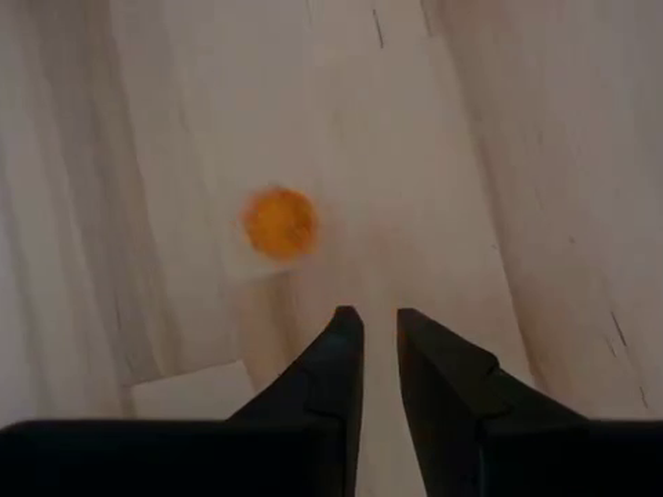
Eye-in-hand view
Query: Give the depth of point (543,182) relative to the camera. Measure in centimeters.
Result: 14.7 cm.
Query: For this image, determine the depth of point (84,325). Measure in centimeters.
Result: 15.9 cm.
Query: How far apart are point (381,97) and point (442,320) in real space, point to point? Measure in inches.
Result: 3.1 in.
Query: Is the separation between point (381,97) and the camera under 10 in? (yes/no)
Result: Yes.
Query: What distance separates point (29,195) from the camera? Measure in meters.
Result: 0.162 m.
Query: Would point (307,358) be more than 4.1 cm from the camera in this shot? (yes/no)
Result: Yes.
